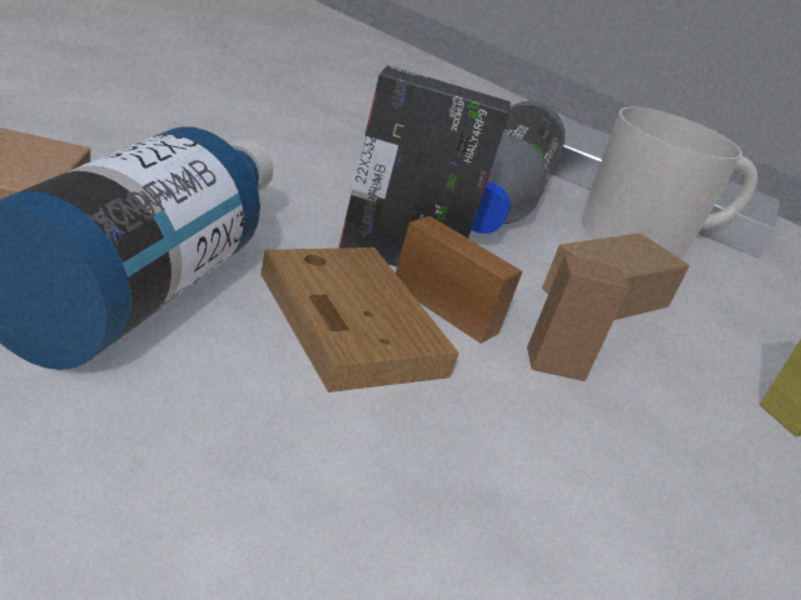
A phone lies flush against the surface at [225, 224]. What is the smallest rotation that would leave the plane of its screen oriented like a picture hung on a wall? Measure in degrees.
14 deg
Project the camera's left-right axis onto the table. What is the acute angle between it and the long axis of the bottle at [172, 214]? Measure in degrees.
70 deg
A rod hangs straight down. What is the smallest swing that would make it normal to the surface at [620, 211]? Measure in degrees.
86 deg
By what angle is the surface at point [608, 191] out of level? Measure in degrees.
87 deg
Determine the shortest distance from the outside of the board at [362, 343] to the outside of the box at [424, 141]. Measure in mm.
13 millimetres
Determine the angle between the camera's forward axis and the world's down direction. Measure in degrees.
59 deg
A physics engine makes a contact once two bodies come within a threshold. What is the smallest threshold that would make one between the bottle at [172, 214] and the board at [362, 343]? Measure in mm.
10 millimetres
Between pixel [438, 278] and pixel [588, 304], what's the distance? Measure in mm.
81 millimetres
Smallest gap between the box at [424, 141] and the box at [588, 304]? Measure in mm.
64 millimetres
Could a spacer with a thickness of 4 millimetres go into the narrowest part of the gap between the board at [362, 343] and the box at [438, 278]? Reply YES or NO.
YES
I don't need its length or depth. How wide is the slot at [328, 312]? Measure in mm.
10 millimetres
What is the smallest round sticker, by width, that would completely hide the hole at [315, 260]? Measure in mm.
11 millimetres
